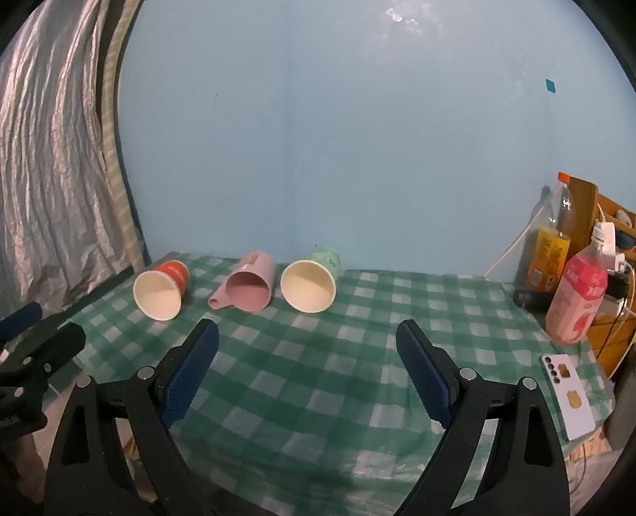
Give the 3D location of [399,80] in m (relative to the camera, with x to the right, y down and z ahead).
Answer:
(0.162, -0.321, 0.333)

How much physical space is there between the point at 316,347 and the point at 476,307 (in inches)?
11.79

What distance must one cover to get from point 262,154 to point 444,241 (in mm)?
405

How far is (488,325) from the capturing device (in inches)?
12.36

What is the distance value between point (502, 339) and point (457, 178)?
29.4cm

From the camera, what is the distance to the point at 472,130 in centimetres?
33.2

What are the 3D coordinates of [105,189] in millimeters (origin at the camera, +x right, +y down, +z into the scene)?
(-595, -202, 511)

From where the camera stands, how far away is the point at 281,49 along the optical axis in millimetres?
353

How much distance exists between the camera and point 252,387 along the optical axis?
247 millimetres

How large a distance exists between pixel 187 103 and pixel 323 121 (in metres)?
0.335

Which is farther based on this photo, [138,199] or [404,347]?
[138,199]

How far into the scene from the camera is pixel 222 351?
29.6 centimetres

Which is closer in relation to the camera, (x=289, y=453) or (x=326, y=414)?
(x=289, y=453)

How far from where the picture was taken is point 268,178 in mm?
477

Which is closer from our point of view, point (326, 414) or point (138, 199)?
point (326, 414)

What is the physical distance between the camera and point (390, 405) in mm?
217

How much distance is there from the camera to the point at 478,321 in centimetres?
32.8
